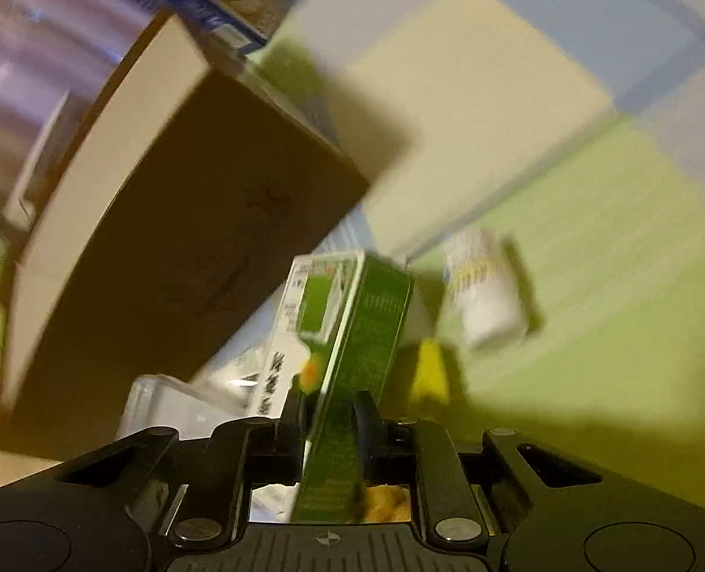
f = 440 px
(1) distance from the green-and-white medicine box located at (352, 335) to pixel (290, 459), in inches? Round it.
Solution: 2
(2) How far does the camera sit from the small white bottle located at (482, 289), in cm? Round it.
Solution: 17
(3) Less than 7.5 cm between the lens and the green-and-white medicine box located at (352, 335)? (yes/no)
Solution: no
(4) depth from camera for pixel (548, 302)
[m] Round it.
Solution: 0.17
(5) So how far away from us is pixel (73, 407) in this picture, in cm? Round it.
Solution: 27
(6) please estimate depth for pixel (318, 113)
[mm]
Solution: 314
